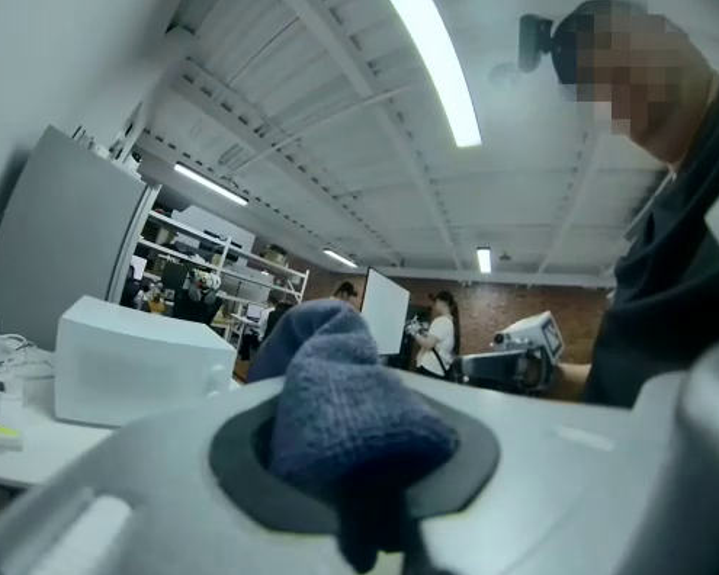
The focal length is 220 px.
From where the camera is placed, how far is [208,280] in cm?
181.0

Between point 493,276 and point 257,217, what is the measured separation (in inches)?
191.82

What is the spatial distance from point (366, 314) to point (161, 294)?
243.0cm

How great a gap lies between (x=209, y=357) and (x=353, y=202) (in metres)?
3.058

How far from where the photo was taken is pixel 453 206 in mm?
2648

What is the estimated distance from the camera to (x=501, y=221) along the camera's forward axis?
2685 millimetres

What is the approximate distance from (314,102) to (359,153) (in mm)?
730

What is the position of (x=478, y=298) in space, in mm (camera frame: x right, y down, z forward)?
(2354, 250, 4117)

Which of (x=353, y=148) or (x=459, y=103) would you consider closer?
(x=459, y=103)

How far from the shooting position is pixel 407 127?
5.236ft

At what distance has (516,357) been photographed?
25.6cm

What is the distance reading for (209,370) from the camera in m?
0.487

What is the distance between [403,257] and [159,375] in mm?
5132

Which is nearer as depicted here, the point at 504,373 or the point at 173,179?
the point at 504,373

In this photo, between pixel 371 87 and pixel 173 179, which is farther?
pixel 173 179

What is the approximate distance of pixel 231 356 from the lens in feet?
1.764

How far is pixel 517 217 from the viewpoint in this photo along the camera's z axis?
2.480 m

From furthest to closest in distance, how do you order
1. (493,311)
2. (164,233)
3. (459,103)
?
(493,311) > (164,233) > (459,103)

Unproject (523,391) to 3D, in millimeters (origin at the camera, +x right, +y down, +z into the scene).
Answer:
(224, 145, 254)

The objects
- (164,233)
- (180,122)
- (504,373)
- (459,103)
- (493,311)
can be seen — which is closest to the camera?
(504,373)

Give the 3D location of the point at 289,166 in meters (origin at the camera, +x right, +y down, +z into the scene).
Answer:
(-0.842, -1.487, 2.331)

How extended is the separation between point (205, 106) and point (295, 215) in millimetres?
2649

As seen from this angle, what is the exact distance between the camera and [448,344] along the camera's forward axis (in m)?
2.299
